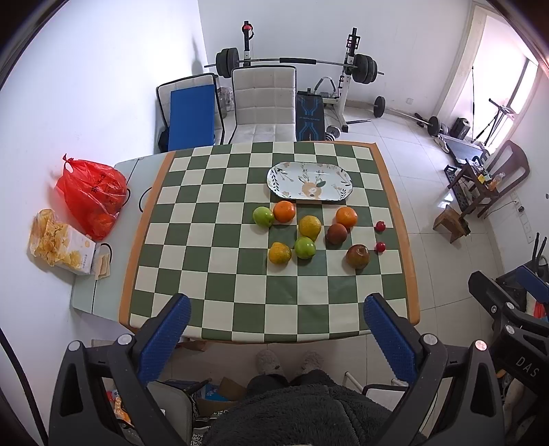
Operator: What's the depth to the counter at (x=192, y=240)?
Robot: ~57.7cm
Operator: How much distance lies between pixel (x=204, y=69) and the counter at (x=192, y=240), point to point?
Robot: ~212.2cm
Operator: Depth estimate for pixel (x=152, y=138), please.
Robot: ~106.5cm
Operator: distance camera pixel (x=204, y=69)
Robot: ~164.3cm
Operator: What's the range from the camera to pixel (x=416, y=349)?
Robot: ~6.3cm
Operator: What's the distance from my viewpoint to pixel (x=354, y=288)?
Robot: ~51.2cm
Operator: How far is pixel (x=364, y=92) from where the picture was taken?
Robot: ~198.4cm
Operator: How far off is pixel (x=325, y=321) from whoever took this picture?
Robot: ~47.7cm
